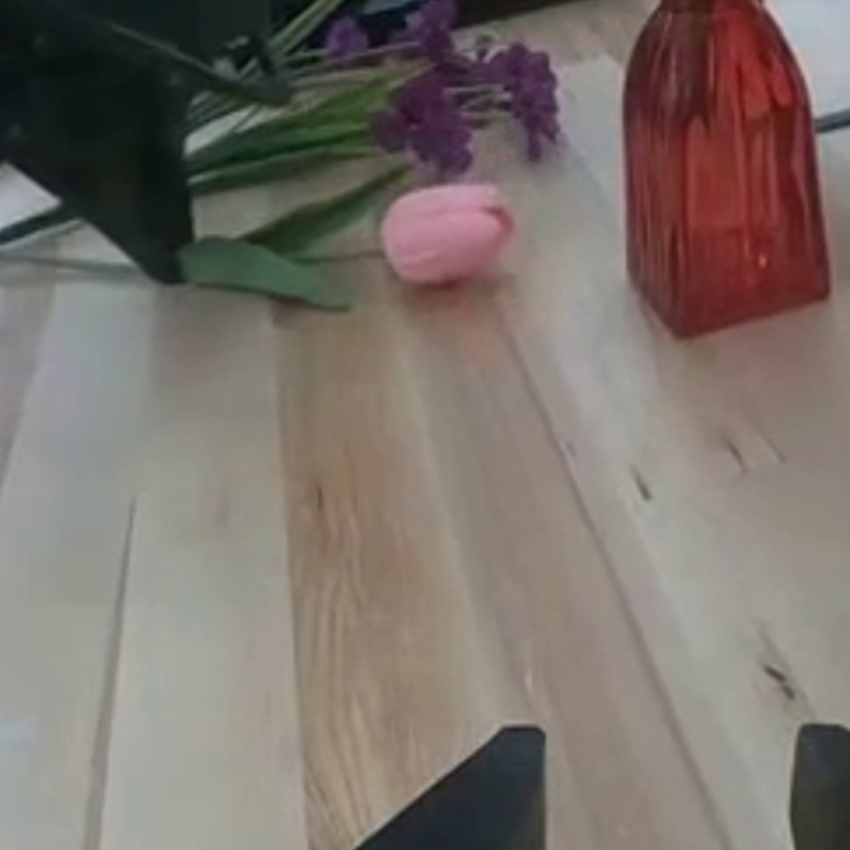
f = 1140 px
- Grasp planning: width of the pink tulip? Tell me briefly.
- 1.8 inches, roughly.
- Could you figure out which of the pink tulip and the red vase is farther away? Tell me briefly.
- I think the pink tulip.
